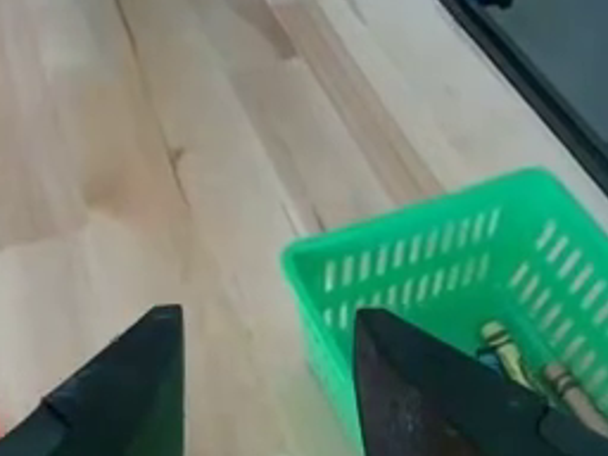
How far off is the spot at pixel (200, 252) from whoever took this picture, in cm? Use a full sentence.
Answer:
From where the picture was taken, the spot at pixel (200, 252) is about 32.9cm away.
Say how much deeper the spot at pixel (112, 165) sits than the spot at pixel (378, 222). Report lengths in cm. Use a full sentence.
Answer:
The spot at pixel (112, 165) is farther from the camera than the spot at pixel (378, 222) by 7.8cm.
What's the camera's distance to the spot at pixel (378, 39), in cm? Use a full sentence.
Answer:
The spot at pixel (378, 39) has a depth from the camera of 43.0cm.
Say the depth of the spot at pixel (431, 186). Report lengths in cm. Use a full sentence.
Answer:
From where the picture was taken, the spot at pixel (431, 186) is about 36.6cm away.
